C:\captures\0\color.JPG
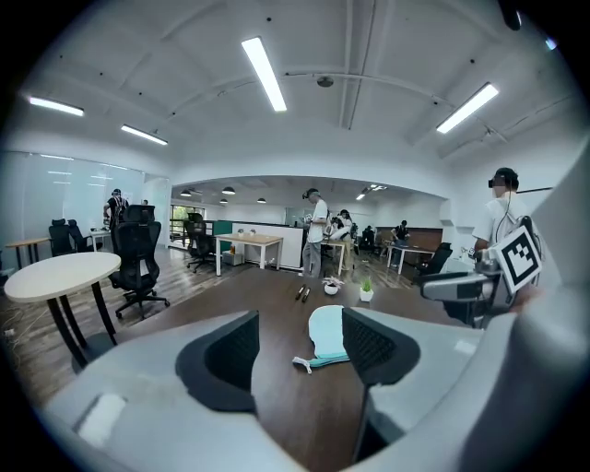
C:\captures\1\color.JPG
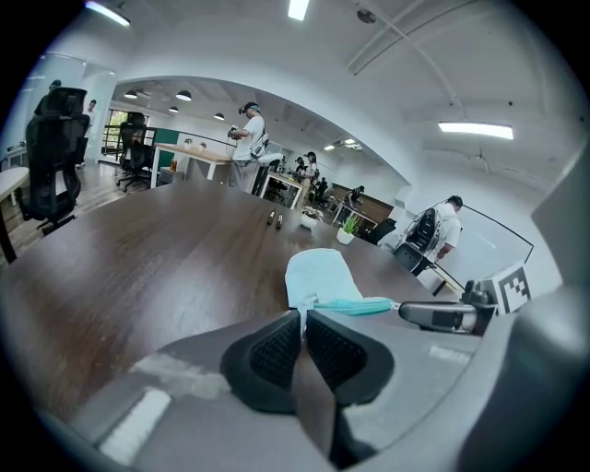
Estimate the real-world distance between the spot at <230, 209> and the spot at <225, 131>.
4.97 metres
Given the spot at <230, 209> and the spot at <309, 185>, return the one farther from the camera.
the spot at <309, 185>
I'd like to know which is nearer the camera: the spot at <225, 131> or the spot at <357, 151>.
the spot at <225, 131>
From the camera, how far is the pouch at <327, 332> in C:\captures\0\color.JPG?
0.35 metres
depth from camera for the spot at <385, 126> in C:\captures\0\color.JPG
2.20 metres
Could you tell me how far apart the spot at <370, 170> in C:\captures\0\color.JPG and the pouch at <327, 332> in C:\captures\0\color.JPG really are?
3.11 metres
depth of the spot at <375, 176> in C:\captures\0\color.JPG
2.52 metres
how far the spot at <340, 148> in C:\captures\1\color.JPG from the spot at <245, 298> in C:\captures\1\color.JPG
5.94 metres
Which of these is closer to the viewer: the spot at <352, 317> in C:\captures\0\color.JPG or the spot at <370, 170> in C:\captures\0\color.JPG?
the spot at <352, 317> in C:\captures\0\color.JPG
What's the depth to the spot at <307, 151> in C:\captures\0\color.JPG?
2.69 metres
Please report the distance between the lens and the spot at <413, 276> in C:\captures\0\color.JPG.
2.82 metres
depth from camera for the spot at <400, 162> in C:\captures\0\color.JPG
2.37 metres
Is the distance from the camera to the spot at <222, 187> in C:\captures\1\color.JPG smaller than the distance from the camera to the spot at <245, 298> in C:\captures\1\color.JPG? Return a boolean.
false
